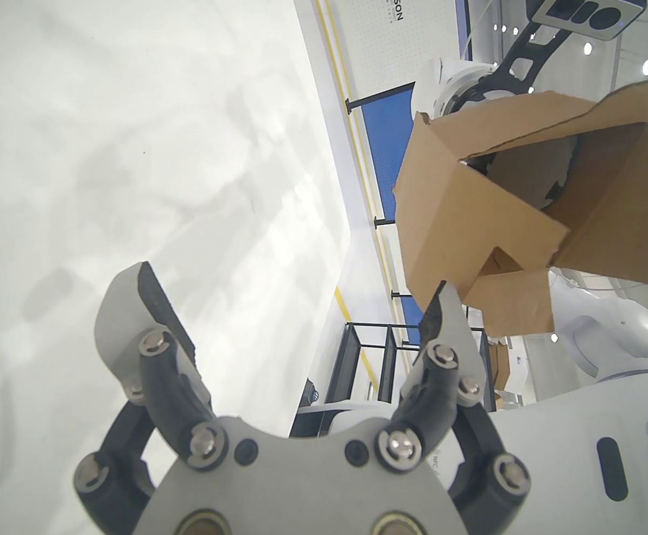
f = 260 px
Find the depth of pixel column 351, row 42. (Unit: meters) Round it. 2.33 meters
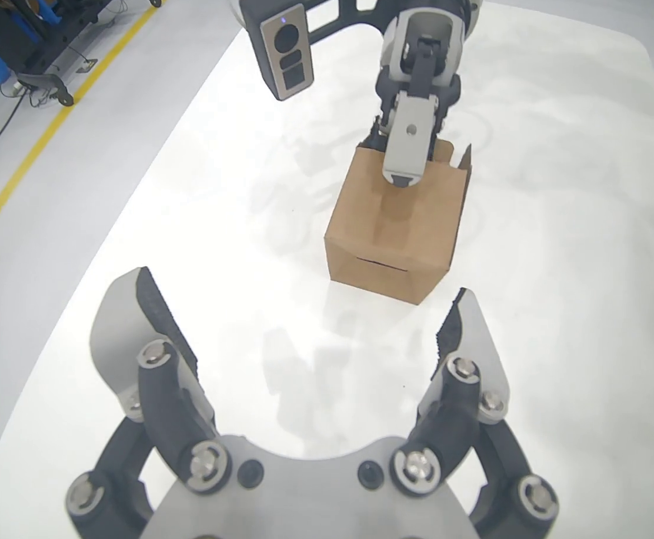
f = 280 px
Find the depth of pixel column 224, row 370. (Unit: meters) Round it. 0.23 meters
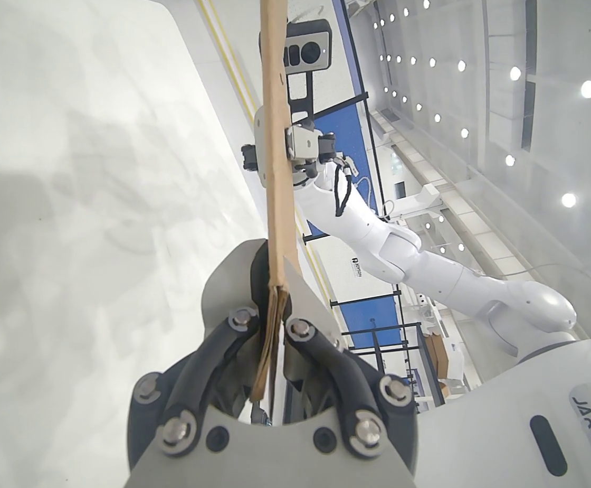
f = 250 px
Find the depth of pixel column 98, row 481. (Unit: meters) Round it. 0.16 meters
